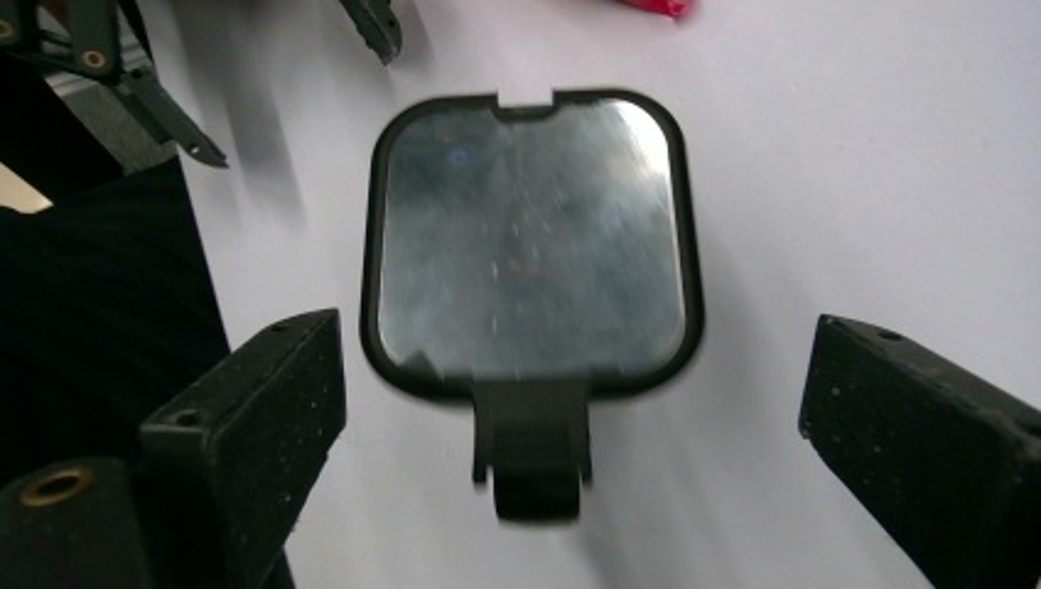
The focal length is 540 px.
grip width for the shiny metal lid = 7.7 cm
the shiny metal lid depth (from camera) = 12.4 cm
